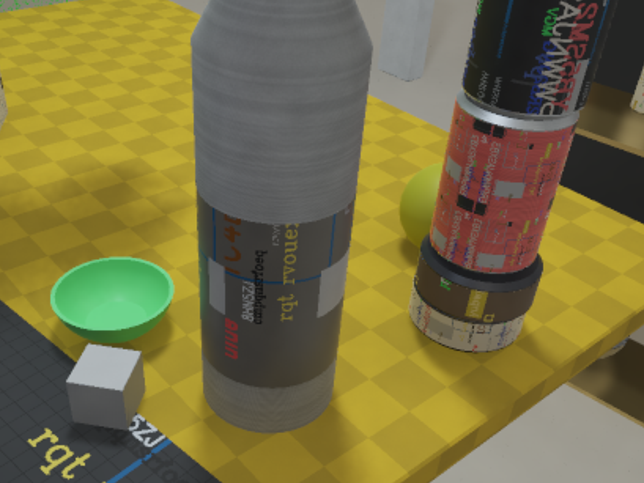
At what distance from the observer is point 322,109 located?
13.24 inches

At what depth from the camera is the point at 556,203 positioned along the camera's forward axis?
0.72 metres

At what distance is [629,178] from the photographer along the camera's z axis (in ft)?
7.10

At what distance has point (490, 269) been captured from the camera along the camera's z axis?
1.582 feet

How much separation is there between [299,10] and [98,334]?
26.5 centimetres

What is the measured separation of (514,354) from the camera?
0.53 metres

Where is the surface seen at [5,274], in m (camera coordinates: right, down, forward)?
(-0.251, 0.026, 0.564)

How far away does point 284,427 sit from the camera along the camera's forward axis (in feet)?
1.47

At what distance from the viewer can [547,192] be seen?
460 mm

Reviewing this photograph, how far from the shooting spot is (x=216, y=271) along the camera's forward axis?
394mm

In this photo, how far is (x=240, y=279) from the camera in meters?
0.39

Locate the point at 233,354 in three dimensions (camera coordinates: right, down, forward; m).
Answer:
(-0.051, 0.066, 0.418)

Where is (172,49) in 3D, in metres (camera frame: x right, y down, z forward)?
(-0.207, -0.263, 1.011)
